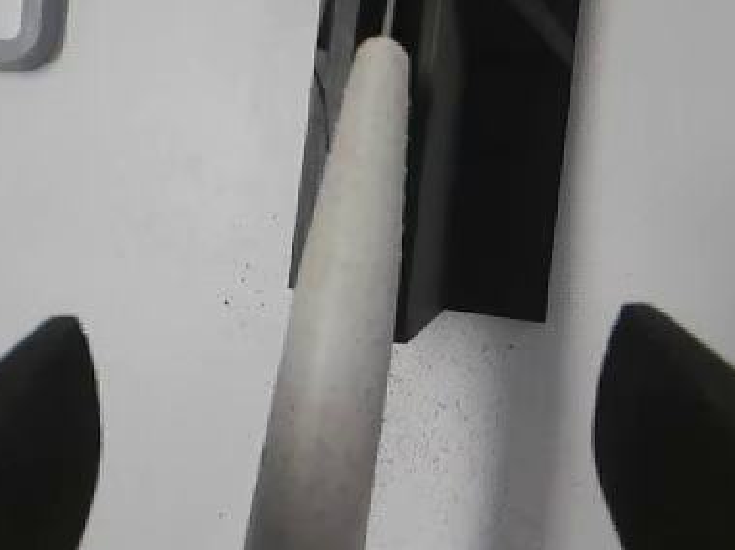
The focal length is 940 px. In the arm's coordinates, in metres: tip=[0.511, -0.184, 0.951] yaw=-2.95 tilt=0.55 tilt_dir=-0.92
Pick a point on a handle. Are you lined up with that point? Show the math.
Handle: at (328, 402)
Spot straight below the gripper: (395, 361)
Error right in the picture: about -0.009 m
Error up in the picture: about -0.005 m
Picture right, in the arm's axes = (cos(yaw), sin(yaw)) = (cos(-2.95), sin(-2.95)) = (-0.982, -0.190)
Picture up, in the arm's axes = (-sin(yaw), cos(yaw)) = (0.190, -0.982)
Move = error right * picture right + error up * picture up = -0.009 * (-0.982, -0.190) + (-0.005) * (0.190, -0.982) = (0.008, 0.007) m
Target = tip + move = (0.511, -0.184) + (0.008, 0.007) = (0.519, -0.177) m
Length of the move = sqrt(0.008^2 + 0.007^2) = 0.011 m
Lined up (within 0.02 m)? 0.011 < 0.02, so yes
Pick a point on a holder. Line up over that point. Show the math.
Holder: at (491, 54)
Spot straight below the gripper: (395, 361)
Error right in the picture: about 0.004 m
Error up in the picture: about 0.074 m
Picture right, in the arm's axes = (cos(yaw), sin(yaw)) = (cos(-2.95), sin(-2.95)) = (-0.982, -0.190)
Picture up, in the arm's axes = (-sin(yaw), cos(yaw)) = (0.190, -0.982)
Move = error right * picture right + error up * picture up = 0.004 * (-0.982, -0.190) + 0.074 * (0.190, -0.982) = (0.010, -0.073) m
Target = tip + move = (0.511, -0.184) + (0.010, -0.073) = (0.521, -0.257) m
Length of the move = sqrt(0.010^2 + (-0.073)^2) = 0.074 m
Lined up already (within 0.02 m)? 0.074 >= 0.02, so no
